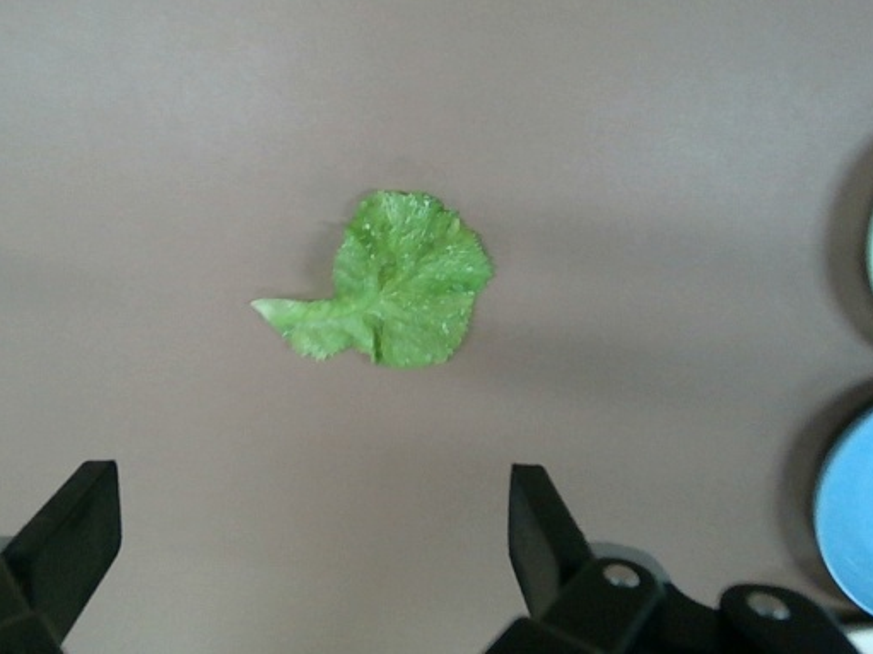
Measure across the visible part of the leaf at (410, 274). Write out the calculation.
True span ≈ 14.6 cm
Opposite edges: (319, 359), (465, 224)
Span in the image = √((465 - 319)² + (359 - 224)²) = 199 px
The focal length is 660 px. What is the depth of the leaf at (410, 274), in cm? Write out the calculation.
Distance from the camera = focal length × true span / span in the image = 660 × 14.6 / 199 = 48.4 cm
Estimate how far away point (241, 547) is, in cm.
52.4
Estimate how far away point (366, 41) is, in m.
0.458
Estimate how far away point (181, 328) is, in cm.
49.6
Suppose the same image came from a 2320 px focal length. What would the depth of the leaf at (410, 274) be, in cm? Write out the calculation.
Distance from the camera = focal length × true span / span in the image = 2320 × 14.6 / 199 = 170.2 cm
